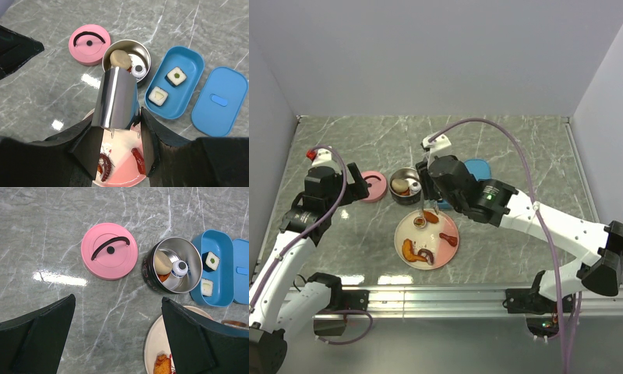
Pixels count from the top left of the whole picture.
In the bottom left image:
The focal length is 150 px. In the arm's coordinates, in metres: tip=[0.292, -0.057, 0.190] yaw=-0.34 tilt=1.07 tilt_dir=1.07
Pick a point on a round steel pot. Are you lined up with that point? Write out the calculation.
Round steel pot: pixel (149, 273)
Where the gripper would land if it went straight down: (96, 303)
Offset right in the picture ≈ 0.098 m
Offset up in the picture ≈ 0.061 m
Picture right, in the arm's axes = (cos(yaw), sin(yaw)) = (cos(-0.34), sin(-0.34)) = (0.943, -0.333)
Picture up, in the arm's axes = (-sin(yaw), cos(yaw)) = (0.333, 0.943)
Move = offset right × picture right + offset up × picture up = 0.098 × (0.943, -0.333) + 0.061 × (0.333, 0.943) = (0.113, 0.025) m
New position = tip + move = (0.292, -0.057) + (0.113, 0.025) = (0.405, -0.032) m
Length of the move = √(0.113² + 0.025²) = 0.116 m
Lined up (within 0.02 m)? 0.116 ≥ 0.02, so no
